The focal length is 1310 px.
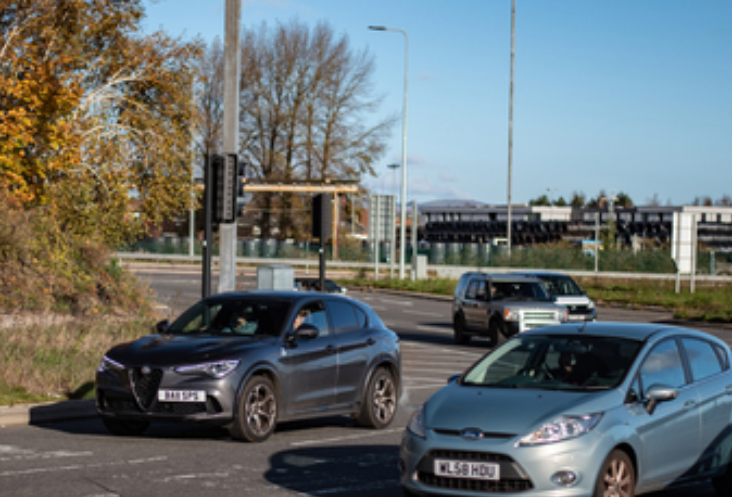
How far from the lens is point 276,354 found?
47.6ft

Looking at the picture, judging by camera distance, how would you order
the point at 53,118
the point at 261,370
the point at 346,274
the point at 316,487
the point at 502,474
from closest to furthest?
the point at 502,474, the point at 316,487, the point at 261,370, the point at 53,118, the point at 346,274

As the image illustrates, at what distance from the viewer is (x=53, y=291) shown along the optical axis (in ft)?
88.8

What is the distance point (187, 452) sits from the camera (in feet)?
44.1

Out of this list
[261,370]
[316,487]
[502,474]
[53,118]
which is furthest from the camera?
[53,118]

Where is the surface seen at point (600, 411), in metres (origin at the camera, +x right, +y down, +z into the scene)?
(1.70, 1.18, 9.57)

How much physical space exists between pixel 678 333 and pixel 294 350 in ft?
16.3

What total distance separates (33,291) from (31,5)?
8835 millimetres

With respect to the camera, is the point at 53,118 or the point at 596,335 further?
the point at 53,118

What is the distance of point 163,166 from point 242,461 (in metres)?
20.8

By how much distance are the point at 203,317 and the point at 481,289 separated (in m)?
18.3

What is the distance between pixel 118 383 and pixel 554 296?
63.3 ft

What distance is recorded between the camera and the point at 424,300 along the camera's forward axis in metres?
57.3

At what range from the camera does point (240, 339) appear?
48.1 ft

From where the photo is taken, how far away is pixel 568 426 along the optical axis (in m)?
9.37

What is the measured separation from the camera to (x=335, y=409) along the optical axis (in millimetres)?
15519

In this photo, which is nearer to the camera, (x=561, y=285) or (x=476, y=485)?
(x=476, y=485)

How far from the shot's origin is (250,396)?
46.1ft

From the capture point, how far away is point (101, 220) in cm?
3112

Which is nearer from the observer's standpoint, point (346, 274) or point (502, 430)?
point (502, 430)

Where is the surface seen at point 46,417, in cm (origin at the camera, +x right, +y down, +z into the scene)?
(-404, 214, 1634)

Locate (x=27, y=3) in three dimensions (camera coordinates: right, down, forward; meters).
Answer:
(-8.26, -5.98, 31.91)

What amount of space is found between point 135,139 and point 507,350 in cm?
2357
